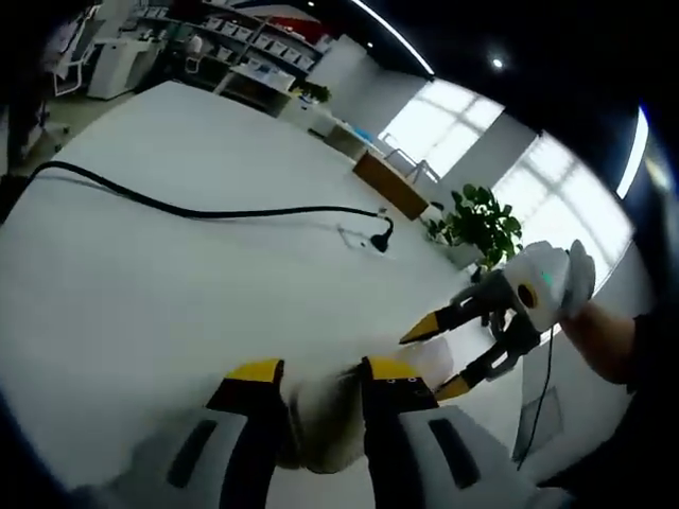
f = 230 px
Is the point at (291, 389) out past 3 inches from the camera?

Yes

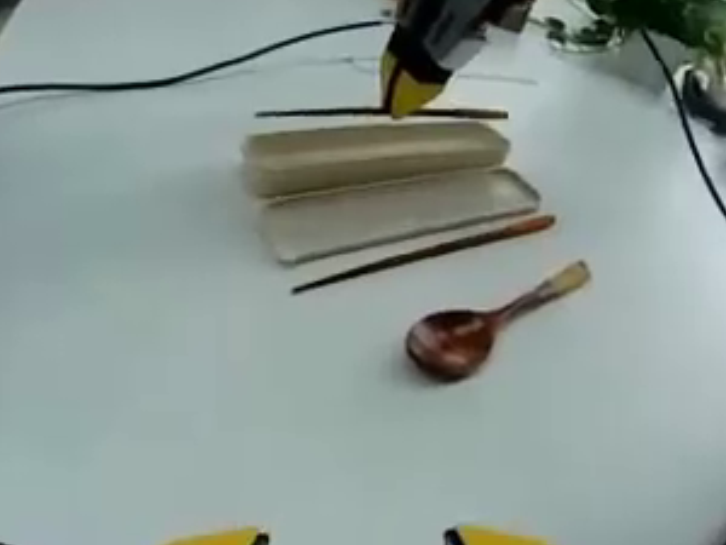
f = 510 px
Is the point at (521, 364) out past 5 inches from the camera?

Yes

